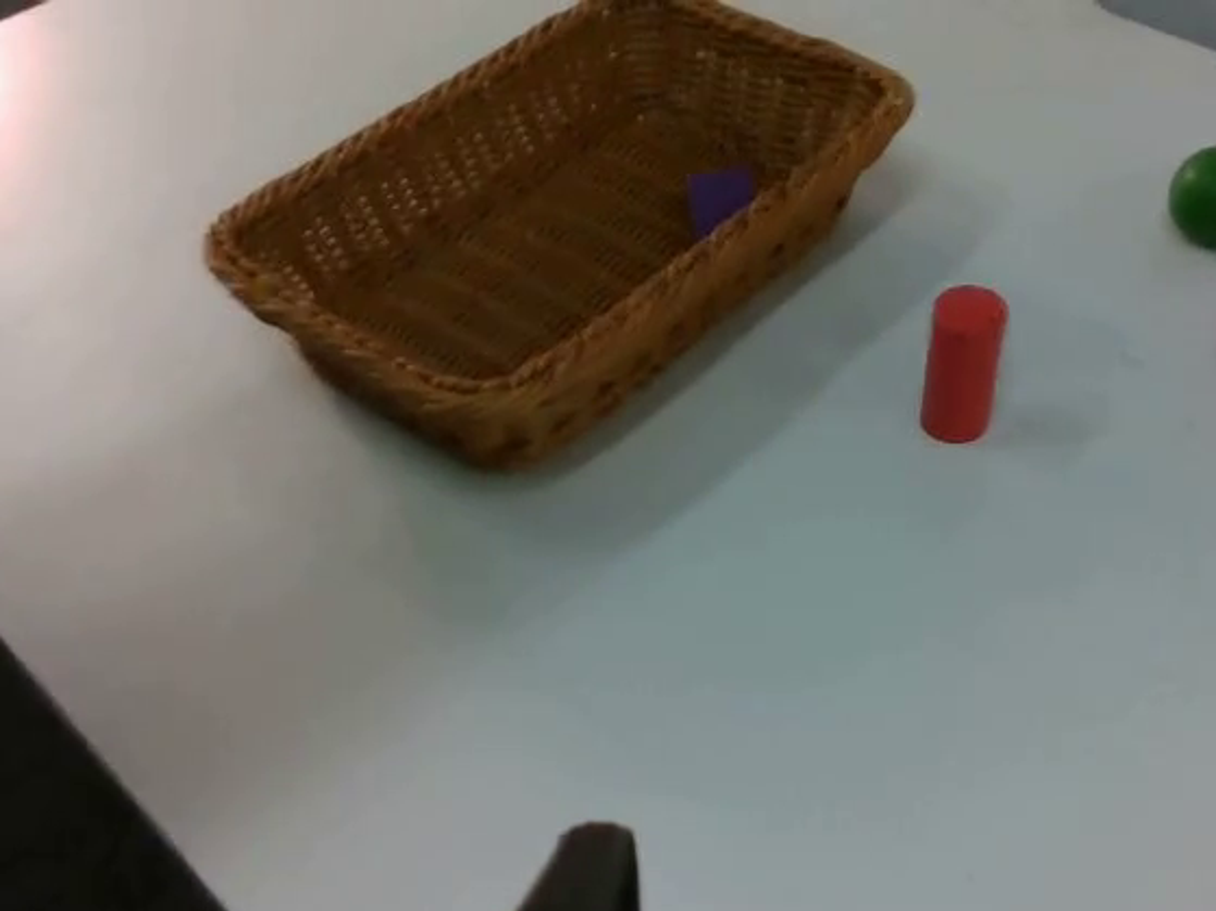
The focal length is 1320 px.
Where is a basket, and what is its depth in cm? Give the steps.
Pixel: (438, 248)
Edges: (325, 377), (823, 39)
Apparent size = √((823 − 325)² + (377 − 39)²) = 602 px
True size ≈ 29.0 cm
Depth = focal length × true size / apparent size = 1320 × 29.0 / 602 = 63.6 cm
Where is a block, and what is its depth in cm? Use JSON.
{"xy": [718, 196], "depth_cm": 62.0}
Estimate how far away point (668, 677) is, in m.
0.48
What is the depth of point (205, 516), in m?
0.55
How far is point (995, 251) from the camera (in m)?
0.64
